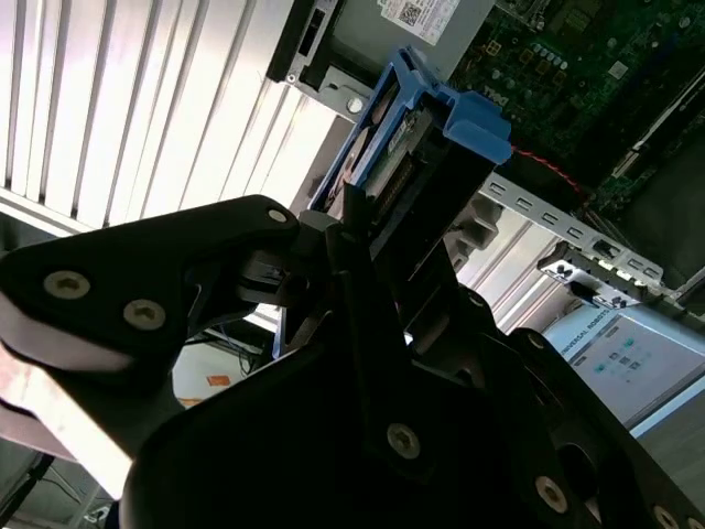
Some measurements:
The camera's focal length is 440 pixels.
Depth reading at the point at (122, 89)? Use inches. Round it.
18 inches.

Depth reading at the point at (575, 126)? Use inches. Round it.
16 inches.

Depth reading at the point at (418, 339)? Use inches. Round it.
5 inches.

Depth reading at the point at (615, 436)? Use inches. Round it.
4 inches.

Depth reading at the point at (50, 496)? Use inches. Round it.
94 inches.

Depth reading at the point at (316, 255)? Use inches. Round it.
4 inches.

